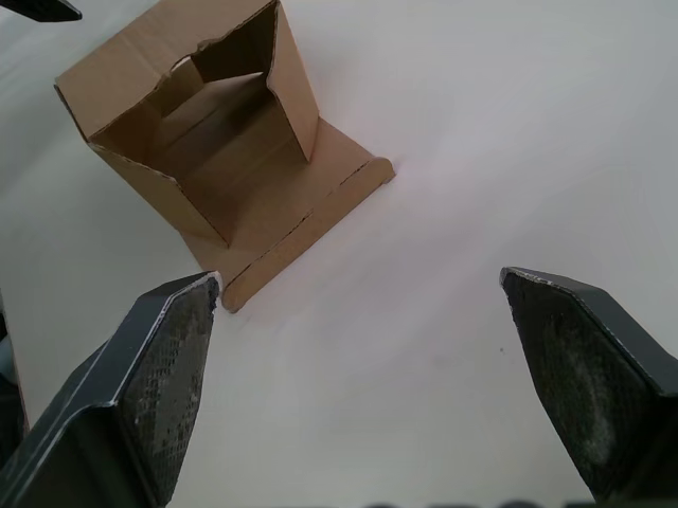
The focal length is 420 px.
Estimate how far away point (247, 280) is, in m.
0.187
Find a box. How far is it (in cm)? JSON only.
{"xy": [194, 103], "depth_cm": 26.3}
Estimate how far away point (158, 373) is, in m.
0.065
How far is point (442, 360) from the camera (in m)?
0.135
